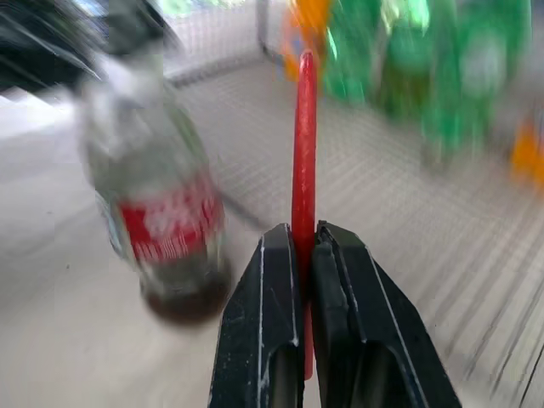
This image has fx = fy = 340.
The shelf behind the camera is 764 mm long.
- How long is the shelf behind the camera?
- 764 mm
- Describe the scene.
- A black gripper holds a thin red object upright in the middle of the view. A clear bottle with a red label and a little dark liquid at the bottom stands on a pale surface to the left. Blurry green bottles and some orange items are in the background, near what looks like wire mesh.
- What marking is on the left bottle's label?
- White lettering on red
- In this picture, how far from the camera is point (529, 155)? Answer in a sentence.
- From the lens, point (529, 155) is about 28.5 centimeters away.
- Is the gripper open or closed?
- The gripper is closed around a thin red object.
